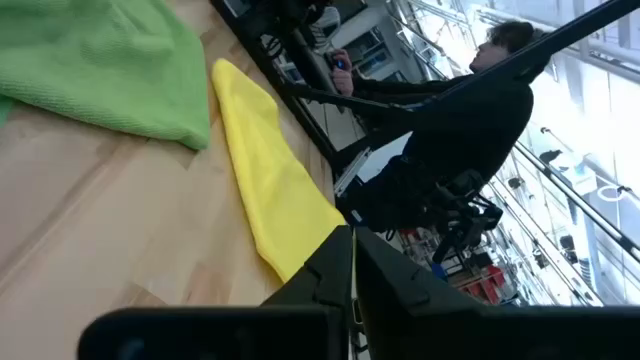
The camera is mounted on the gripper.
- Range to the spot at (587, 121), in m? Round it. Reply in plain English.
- 3.1m, roughly.
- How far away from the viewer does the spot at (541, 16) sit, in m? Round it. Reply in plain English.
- About 3.1m.
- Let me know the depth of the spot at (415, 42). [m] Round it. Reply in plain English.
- The spot at (415, 42) sits about 3.6m away.
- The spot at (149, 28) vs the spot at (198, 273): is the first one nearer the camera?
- no
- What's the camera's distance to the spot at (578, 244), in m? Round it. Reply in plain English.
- Looks like 3.5m.
